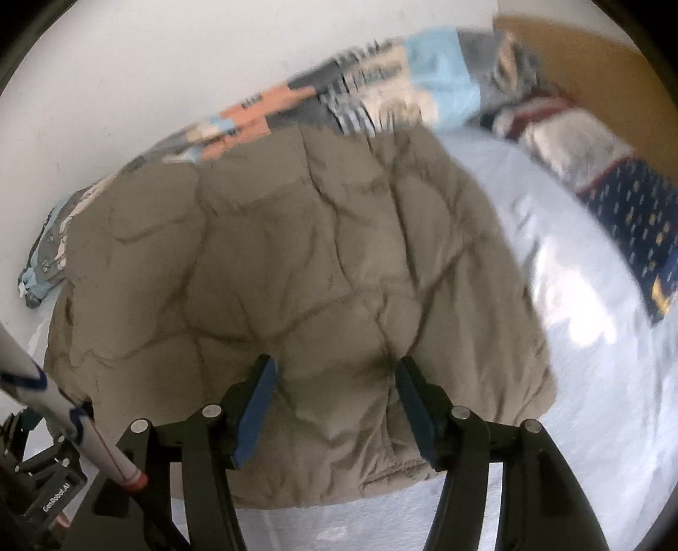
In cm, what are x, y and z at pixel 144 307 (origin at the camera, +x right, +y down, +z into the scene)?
(-12.4, 1.1, 13.7)

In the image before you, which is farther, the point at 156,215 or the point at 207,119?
the point at 207,119

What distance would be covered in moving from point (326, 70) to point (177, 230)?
0.533 meters

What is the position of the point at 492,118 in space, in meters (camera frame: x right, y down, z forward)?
(0.383, -0.413, 0.427)

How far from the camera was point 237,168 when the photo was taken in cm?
19.0

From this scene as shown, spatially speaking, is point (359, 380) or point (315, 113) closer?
point (359, 380)

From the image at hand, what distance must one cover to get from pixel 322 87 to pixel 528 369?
1.947 ft

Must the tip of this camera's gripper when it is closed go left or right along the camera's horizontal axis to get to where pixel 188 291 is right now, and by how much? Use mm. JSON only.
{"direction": "left", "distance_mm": 92}

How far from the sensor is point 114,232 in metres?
0.162

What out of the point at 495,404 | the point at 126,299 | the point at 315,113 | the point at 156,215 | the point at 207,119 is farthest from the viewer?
the point at 207,119

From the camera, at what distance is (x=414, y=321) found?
0.467 ft

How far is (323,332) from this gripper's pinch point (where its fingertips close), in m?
0.018

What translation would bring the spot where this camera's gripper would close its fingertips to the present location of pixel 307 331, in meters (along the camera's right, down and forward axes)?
(-0.015, -0.014, 0.010)

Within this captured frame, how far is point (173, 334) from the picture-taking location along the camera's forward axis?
133 millimetres

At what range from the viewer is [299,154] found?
197 mm

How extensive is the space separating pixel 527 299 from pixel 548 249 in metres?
0.168

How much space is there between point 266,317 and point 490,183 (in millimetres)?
384

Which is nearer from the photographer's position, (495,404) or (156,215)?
(495,404)

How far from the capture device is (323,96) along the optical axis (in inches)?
16.85

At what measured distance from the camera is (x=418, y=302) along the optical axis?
14.7 centimetres

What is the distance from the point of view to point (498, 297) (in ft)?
0.450

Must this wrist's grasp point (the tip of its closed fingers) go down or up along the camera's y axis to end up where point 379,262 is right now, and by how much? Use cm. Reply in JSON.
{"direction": "up", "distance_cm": 5.4}

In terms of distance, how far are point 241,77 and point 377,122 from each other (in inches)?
24.41

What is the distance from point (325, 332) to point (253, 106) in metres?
0.544

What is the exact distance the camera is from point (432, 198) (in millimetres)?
182

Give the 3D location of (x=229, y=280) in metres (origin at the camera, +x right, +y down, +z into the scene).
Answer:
(-0.064, -0.006, 0.151)

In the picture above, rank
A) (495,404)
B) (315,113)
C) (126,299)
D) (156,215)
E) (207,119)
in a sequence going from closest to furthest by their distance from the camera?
(495,404)
(126,299)
(156,215)
(315,113)
(207,119)
